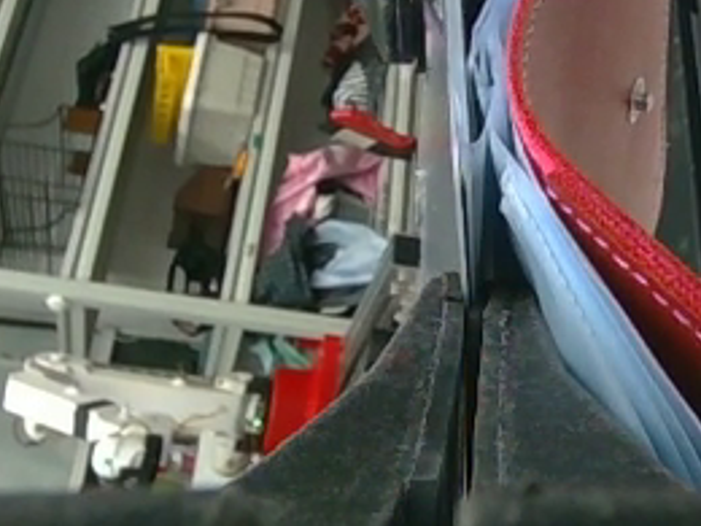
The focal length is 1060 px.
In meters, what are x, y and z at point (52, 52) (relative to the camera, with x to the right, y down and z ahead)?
(-0.703, -0.509, 2.643)

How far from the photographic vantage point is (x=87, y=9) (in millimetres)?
2725

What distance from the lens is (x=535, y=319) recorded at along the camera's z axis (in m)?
0.122

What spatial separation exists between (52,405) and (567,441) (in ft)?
3.679

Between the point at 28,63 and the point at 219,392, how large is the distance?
1.627 meters

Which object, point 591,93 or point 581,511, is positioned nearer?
point 581,511

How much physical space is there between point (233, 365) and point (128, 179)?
0.480m

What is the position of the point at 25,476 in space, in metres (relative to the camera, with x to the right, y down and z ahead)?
(-0.709, 0.467, 2.559)

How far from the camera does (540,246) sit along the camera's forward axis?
11.7 cm

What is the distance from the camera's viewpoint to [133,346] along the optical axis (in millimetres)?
2769

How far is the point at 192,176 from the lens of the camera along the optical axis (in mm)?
2647

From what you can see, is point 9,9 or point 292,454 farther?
point 9,9

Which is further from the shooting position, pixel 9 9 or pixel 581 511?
pixel 9 9

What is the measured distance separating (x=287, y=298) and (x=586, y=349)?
2.217m

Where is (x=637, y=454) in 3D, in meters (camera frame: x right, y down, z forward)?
(0.023, 0.016, 0.085)

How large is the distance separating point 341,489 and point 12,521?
0.150 ft

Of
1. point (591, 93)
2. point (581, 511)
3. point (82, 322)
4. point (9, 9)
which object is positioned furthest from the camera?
point (9, 9)

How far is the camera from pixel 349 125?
1098mm

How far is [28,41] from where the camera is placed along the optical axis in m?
2.653

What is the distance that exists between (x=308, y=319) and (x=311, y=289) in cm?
6.2

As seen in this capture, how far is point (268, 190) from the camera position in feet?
8.085

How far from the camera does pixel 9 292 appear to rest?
2.218m

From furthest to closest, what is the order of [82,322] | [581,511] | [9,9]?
[9,9], [82,322], [581,511]
